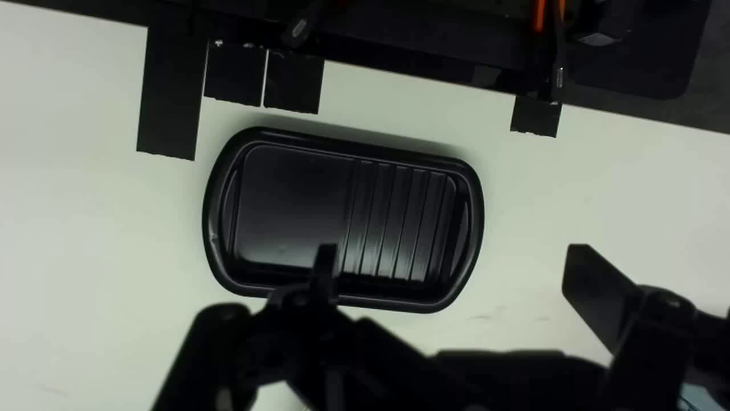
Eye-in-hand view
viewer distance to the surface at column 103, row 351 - 40.5 centimetres
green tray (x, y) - no green tray in this image
